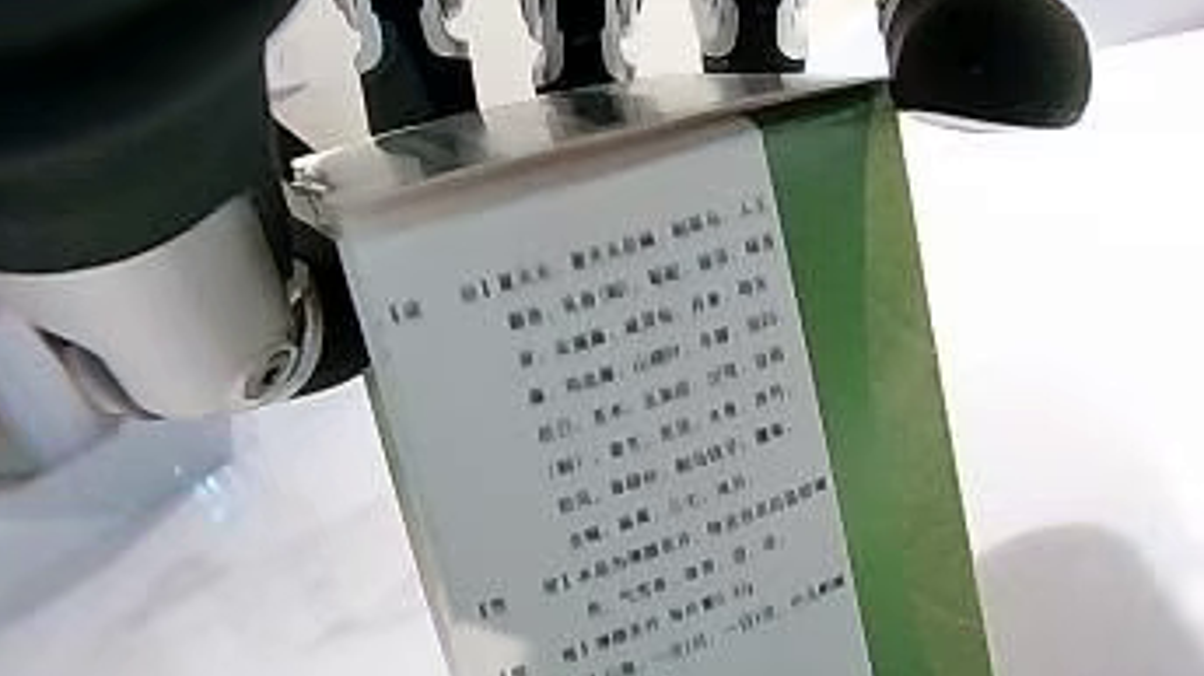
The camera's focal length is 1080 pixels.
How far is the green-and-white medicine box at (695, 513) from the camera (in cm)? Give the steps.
Actual size: about 4.0 cm
Opposite edges: (430, 601), (949, 431)
Size in the image = sqrt((949 - 430)^2 + (601 - 431)^2) = 546 px
Distance = focal length * actual size / size in the image = 1080 * 4.0 / 546 = 7.9 cm
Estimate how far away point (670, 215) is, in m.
0.07
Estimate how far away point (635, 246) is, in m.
0.07
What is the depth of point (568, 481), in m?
0.07
